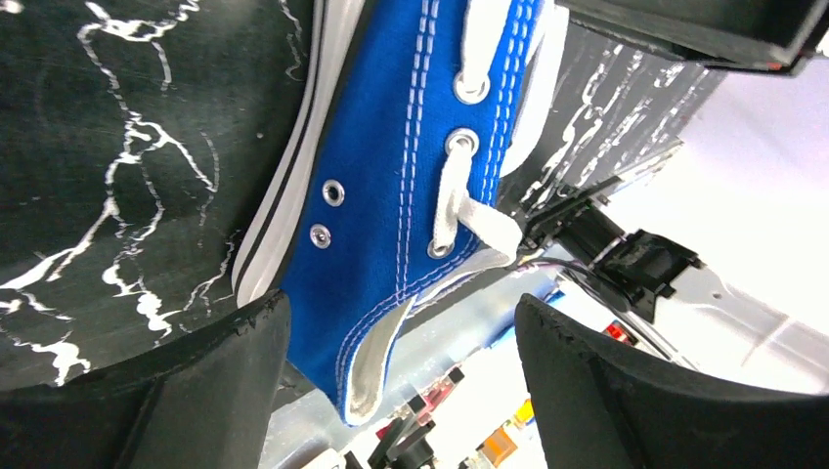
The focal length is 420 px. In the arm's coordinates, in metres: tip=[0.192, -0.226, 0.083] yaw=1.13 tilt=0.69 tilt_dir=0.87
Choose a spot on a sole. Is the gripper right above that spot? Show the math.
Sole: at (266, 248)
Going straight down, the gripper lands at: (400, 289)
Offset right in the picture ≈ -0.029 m
Offset up in the picture ≈ -0.009 m, ignoring height (the point only appears above the landing spot because of the viewpoint)
Picture right, in the arm's axes = (cos(yaw), sin(yaw)) = (cos(1.13), sin(1.13)) = (0.427, 0.904)
Picture up, in the arm's axes = (-sin(yaw), cos(yaw)) = (-0.904, 0.427)
Move = offset right × picture right + offset up × picture up = -0.029 × (0.427, 0.904) + (-0.009) × (-0.904, 0.427) = (-0.004, -0.030) m
Target = tip + move = (0.192, -0.226) + (-0.004, -0.030) = (0.188, -0.256) m
Length of the move = √((-0.004)² + (-0.030)²) = 0.030 m
Lined up (within 0.02 m)? 0.030 ≥ 0.02, so no
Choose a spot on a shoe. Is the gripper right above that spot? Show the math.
Shoe: at (427, 126)
Going straight down, the gripper lands at: (400, 289)
Offset right in the picture ≈ 0.024 m
Offset up in the picture ≈ 0.050 m
Picture right, in the arm's axes = (cos(yaw), sin(yaw)) = (cos(1.13), sin(1.13)) = (0.427, 0.904)
Picture up, in the arm's axes = (-sin(yaw), cos(yaw)) = (-0.904, 0.427)
Move = offset right × picture right + offset up × picture up = 0.024 × (0.427, 0.904) + 0.050 × (-0.904, 0.427) = (-0.035, 0.043) m
Target = tip + move = (0.192, -0.226) + (-0.035, 0.043) = (0.157, -0.183) m
Length of the move = √((-0.035)² + 0.043²) = 0.055 m
Lined up (within 0.02 m)? 0.055 ≥ 0.02, so no
